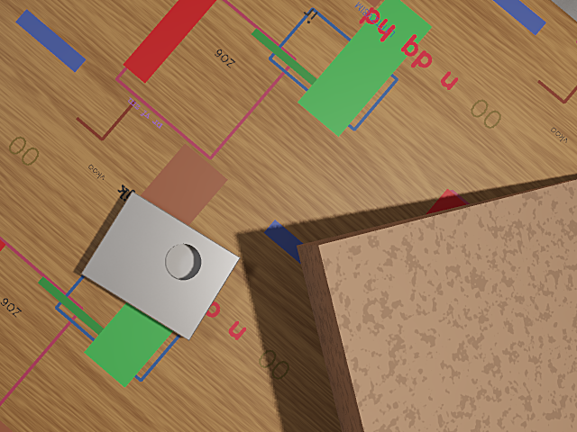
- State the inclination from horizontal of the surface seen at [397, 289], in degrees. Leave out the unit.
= 25
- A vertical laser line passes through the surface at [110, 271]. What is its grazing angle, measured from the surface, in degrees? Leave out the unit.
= 90
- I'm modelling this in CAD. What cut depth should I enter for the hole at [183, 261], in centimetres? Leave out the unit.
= 1.1
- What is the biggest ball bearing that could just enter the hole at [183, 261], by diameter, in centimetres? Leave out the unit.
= 1.8
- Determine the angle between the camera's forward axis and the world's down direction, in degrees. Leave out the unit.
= 6
